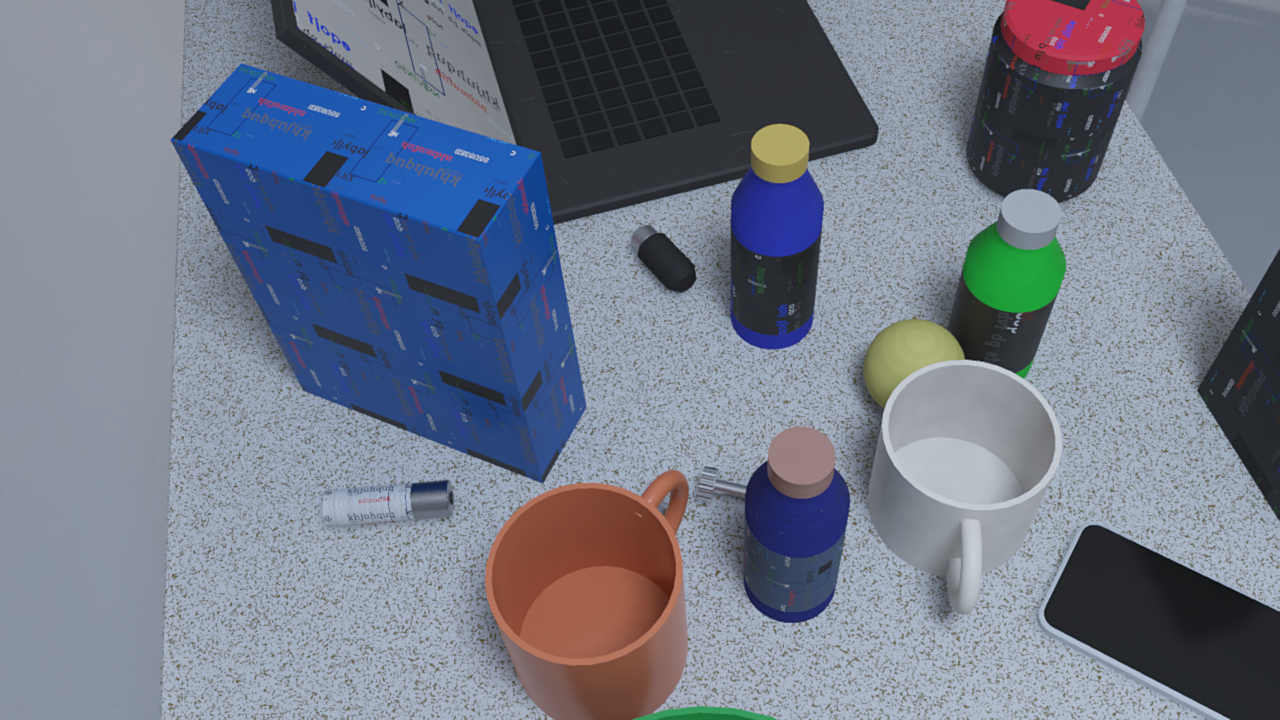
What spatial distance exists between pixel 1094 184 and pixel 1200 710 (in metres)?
0.354

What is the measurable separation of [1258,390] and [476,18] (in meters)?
0.584

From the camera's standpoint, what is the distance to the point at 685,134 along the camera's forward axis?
81.7 cm

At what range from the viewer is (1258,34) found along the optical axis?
72.44 inches

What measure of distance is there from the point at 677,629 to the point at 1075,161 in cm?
39.9

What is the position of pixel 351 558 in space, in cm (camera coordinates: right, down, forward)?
(-16.0, 11.0, 66.1)

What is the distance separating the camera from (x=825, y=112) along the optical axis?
82.1 cm

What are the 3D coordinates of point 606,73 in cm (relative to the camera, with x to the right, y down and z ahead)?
(-2.4, -20.6, 85.6)

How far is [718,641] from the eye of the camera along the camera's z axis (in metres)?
0.620

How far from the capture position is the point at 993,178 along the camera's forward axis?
771 millimetres

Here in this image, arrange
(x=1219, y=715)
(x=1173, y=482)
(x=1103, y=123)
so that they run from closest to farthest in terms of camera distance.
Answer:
(x=1219, y=715) → (x=1173, y=482) → (x=1103, y=123)

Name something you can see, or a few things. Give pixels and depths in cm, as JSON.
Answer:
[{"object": "plug", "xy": [664, 259], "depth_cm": 74.2}, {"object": "bottle", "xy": [1010, 283], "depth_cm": 62.3}]

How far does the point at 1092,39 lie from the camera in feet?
2.242

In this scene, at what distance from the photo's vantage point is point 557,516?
0.590 metres

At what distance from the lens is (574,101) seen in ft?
2.761

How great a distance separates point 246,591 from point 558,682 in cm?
21.0

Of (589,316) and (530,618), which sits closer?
(530,618)

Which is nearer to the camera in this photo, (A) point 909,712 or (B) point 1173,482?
(A) point 909,712
